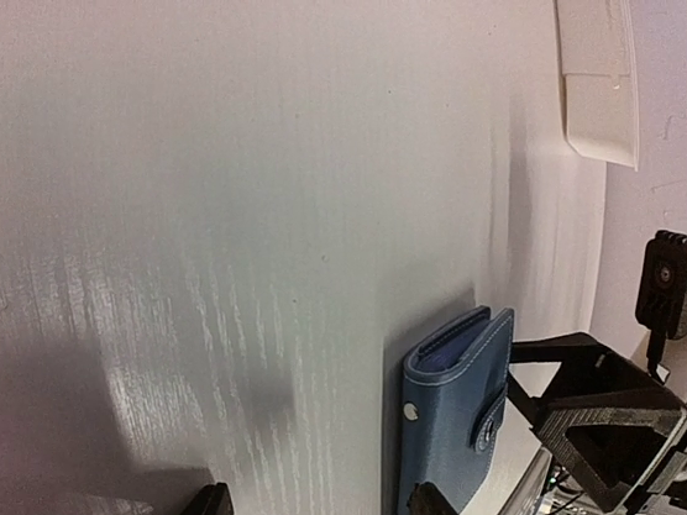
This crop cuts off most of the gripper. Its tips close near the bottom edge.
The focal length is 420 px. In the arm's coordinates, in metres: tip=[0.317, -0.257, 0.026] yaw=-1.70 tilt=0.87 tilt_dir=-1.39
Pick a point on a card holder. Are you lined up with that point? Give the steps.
Card holder: at (455, 388)
Spot straight below the gripper: (262, 474)
Offset right in the image ≈ 0.065 m
Offset up in the image ≈ 0.009 m
Image right, in the arm's axes = (cos(yaw), sin(yaw)) = (cos(-1.70), sin(-1.70)) = (-0.129, -0.992)
Image up, in the arm's axes = (-sin(yaw), cos(yaw)) = (0.992, -0.129)
Move = offset right * image right + offset up * image up = 0.065 * (-0.129, -0.992) + 0.009 * (0.992, -0.129) = (0.001, -0.066) m
Goal = tip + move = (0.317, -0.257) + (0.001, -0.066) = (0.318, -0.323) m
Distance to move = sqrt(0.001^2 + (-0.066)^2) = 0.066 m
Lined up (within 0.02 m)? 0.066 >= 0.02, so no
